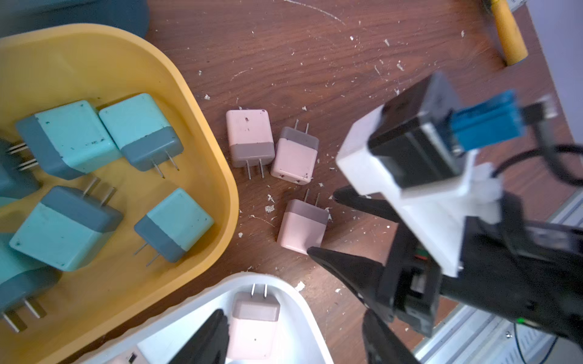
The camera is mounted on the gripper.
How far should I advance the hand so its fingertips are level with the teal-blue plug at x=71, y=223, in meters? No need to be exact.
0.06 meters
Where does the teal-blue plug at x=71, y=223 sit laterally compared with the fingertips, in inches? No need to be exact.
Left by 6 inches
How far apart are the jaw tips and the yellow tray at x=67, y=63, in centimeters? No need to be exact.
20 centimeters
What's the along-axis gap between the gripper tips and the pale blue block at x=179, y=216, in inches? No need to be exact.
3 inches
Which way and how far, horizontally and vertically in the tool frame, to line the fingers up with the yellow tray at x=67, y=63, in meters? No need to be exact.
Left by 0.15 meters, up by 0.10 meters
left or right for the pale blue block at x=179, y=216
Left
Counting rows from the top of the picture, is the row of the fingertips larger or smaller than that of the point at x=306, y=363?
Smaller
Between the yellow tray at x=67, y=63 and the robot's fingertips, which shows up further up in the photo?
The yellow tray at x=67, y=63
